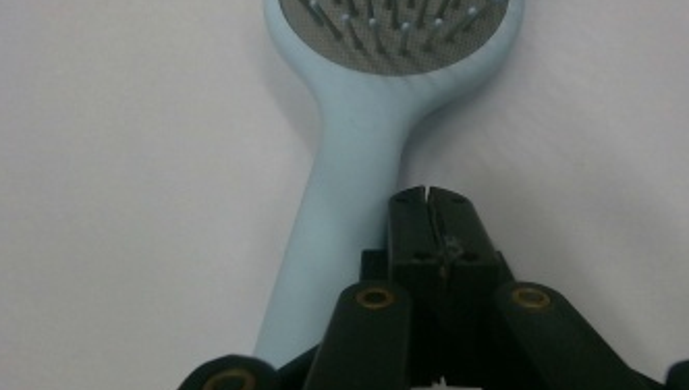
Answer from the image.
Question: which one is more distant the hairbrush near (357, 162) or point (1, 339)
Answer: Point (1, 339)

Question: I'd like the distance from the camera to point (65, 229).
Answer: 12 centimeters

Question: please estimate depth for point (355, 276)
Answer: 9 centimeters

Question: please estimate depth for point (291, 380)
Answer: 6 centimeters

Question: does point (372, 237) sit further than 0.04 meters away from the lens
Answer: Yes

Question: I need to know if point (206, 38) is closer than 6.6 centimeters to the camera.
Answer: No

